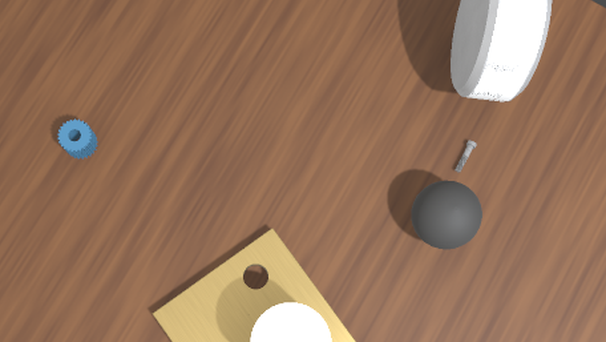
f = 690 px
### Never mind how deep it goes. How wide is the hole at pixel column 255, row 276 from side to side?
0.6 in

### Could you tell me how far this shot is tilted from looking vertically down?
15 degrees

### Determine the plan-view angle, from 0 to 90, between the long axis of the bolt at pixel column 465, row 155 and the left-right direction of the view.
61 degrees

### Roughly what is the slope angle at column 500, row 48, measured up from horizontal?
41 degrees

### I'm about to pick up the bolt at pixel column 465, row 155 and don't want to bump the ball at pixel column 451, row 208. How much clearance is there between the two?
0.7 in

